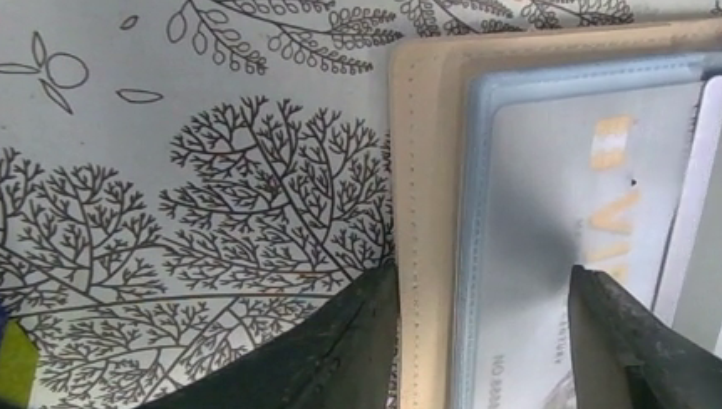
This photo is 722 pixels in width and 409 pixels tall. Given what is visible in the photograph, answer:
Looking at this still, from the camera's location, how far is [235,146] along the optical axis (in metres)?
0.13

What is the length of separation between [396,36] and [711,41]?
6.7cm

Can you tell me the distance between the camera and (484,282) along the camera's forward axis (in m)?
0.15

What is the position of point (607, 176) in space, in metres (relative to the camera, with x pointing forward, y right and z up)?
(0.140, 0.050, 0.006)

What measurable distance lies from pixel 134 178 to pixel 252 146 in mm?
20

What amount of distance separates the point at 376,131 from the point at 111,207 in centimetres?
4.7

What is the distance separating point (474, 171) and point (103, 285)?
0.230 feet

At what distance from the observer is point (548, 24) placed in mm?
134

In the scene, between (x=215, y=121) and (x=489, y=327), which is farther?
(x=489, y=327)

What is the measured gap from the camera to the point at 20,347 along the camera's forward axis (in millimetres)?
137

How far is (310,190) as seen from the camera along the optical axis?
13.9 centimetres

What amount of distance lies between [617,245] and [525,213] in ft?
0.09

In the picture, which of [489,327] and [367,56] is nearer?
[367,56]

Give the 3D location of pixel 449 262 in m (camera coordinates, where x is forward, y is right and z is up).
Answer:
(0.149, 0.019, -0.012)

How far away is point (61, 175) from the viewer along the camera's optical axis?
129mm

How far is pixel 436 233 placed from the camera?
0.479 ft

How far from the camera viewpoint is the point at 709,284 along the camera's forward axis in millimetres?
160

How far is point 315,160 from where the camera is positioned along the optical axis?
0.14 m

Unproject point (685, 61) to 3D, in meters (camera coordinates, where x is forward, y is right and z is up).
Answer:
(0.133, 0.064, 0.029)

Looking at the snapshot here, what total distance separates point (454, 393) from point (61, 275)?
3.26 inches

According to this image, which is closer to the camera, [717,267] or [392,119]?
[392,119]
